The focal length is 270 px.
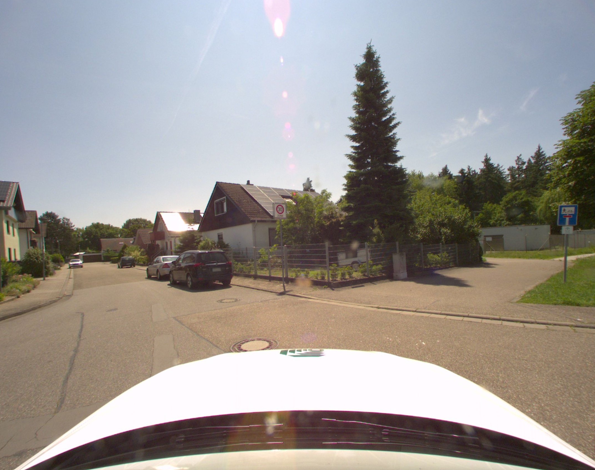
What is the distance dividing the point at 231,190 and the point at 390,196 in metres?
13.0

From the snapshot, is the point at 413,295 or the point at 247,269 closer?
the point at 413,295

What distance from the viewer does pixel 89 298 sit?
10.6 m

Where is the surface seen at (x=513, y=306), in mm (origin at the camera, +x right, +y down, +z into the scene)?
(4838, 1586, 5976)

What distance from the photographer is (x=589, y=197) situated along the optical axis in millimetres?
12357

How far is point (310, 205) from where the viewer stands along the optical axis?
1943cm

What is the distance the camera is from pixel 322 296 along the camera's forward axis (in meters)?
8.29

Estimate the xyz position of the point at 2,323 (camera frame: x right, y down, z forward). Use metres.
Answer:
(-7.76, 2.29, 7.03)

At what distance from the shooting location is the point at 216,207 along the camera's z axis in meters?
24.3

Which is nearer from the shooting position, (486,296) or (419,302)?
(419,302)

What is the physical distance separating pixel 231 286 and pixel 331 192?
10.6 metres

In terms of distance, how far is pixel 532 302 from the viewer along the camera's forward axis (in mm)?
6339

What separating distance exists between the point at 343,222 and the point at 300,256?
3970 mm

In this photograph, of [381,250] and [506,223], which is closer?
[381,250]

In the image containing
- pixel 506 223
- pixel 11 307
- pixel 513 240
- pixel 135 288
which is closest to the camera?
pixel 11 307

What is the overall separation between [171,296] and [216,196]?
15215 mm

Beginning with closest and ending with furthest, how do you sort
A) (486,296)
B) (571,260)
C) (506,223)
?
(486,296) → (571,260) → (506,223)

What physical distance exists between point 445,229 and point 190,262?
56.7 ft

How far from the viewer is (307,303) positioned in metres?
7.61

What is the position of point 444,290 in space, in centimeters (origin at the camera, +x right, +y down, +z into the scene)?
(473, 177, 864)

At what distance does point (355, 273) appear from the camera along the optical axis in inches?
490

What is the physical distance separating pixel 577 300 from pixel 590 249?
27.0 meters

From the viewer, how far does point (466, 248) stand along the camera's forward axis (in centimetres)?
1902
